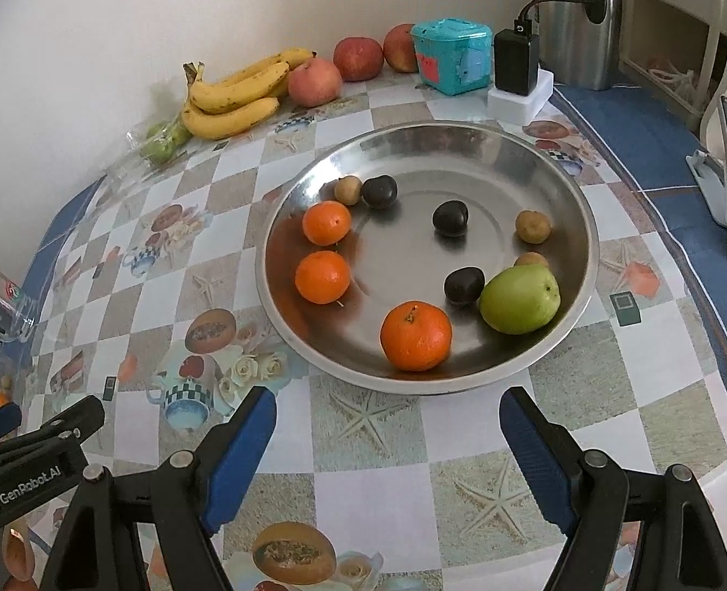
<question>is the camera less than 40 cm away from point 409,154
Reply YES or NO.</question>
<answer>YES</answer>
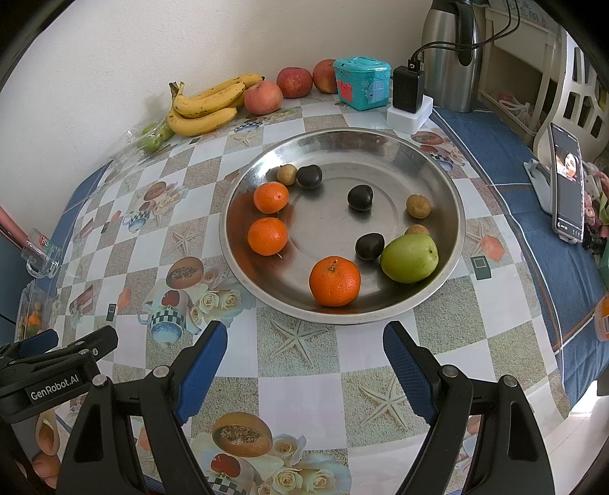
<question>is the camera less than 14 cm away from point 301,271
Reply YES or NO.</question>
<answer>NO</answer>
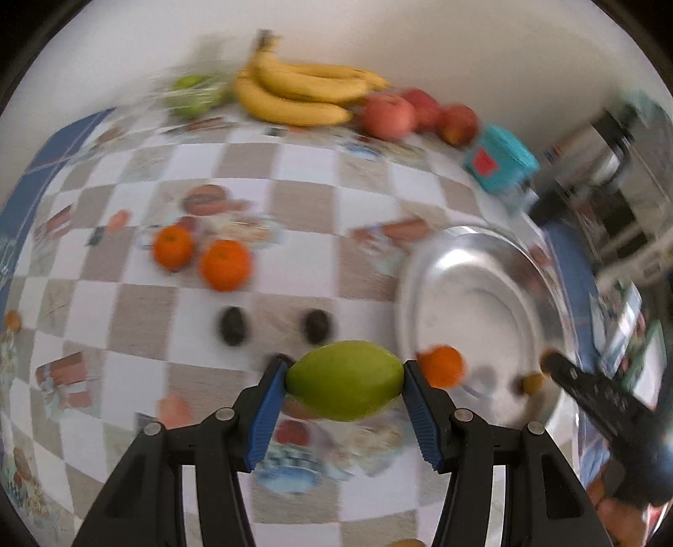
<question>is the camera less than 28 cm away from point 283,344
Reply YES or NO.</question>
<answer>YES</answer>
